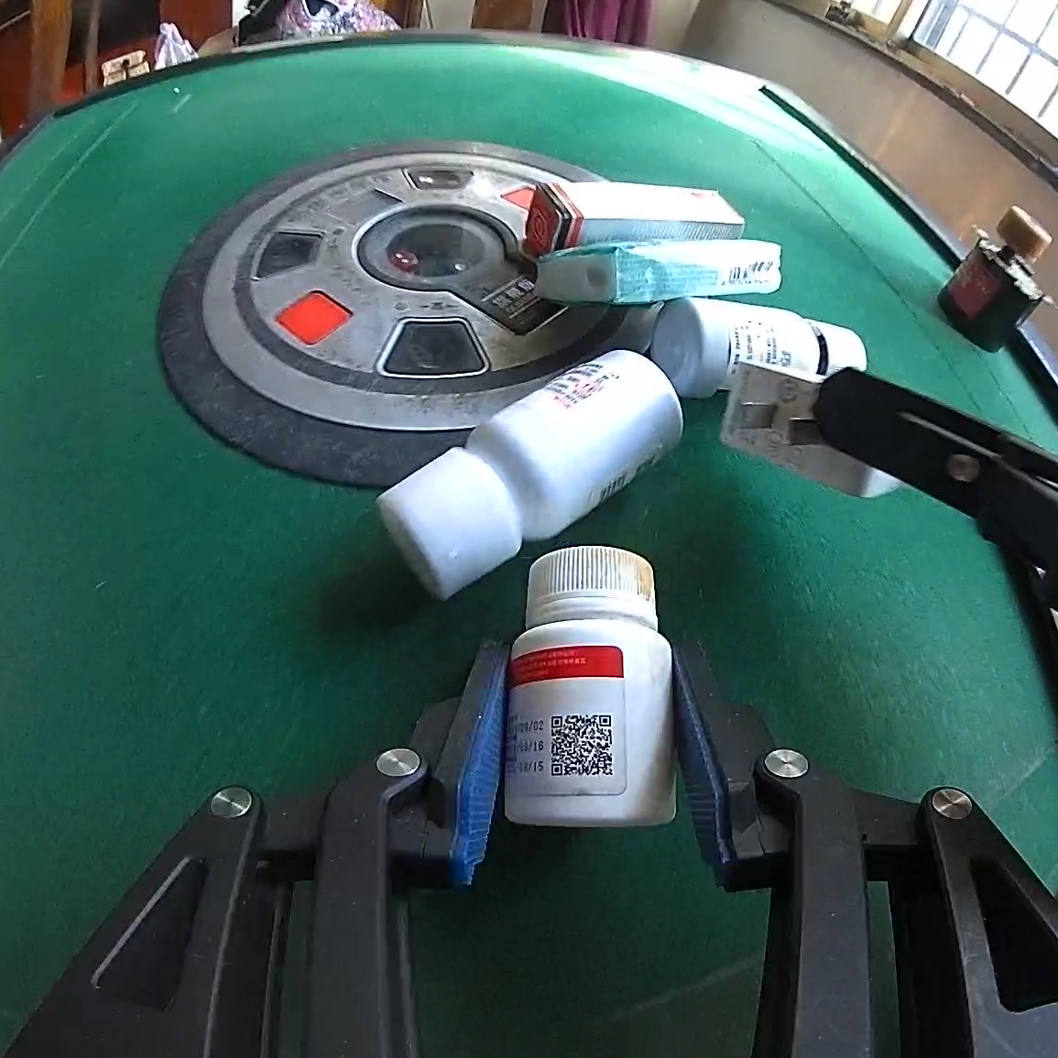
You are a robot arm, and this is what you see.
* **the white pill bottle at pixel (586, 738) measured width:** 3.0cm
